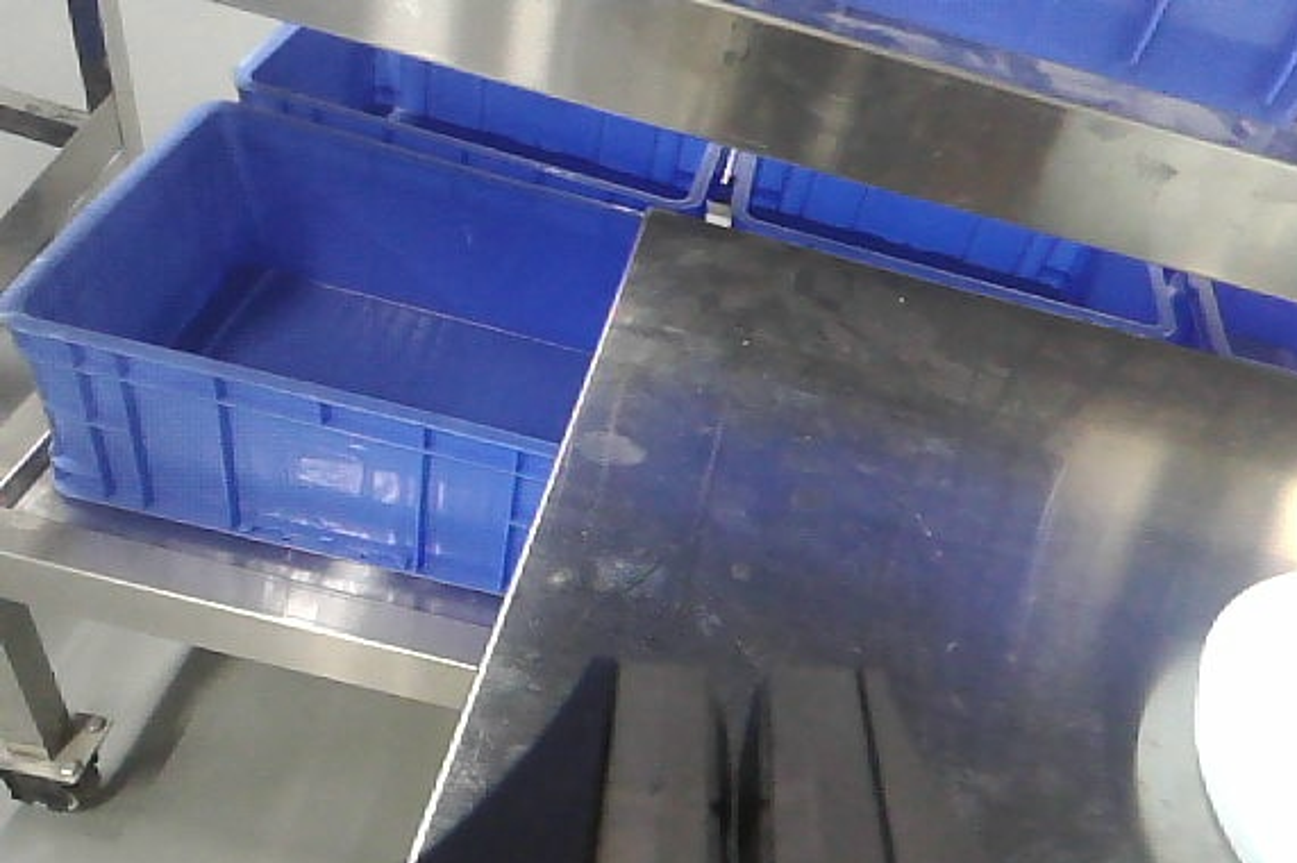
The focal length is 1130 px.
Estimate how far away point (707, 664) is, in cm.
35.3
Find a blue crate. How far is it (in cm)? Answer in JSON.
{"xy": [314, 339], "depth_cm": 102.4}
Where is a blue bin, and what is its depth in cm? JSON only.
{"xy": [925, 239], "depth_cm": 113.4}
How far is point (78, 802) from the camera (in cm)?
110.2
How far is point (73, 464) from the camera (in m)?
0.824
